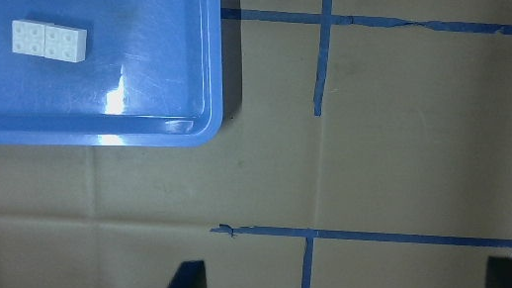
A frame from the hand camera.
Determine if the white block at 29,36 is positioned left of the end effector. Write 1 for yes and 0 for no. 1
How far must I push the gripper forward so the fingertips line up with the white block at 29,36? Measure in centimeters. It's 30.2 cm.
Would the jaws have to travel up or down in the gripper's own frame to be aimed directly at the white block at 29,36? You'd move up.
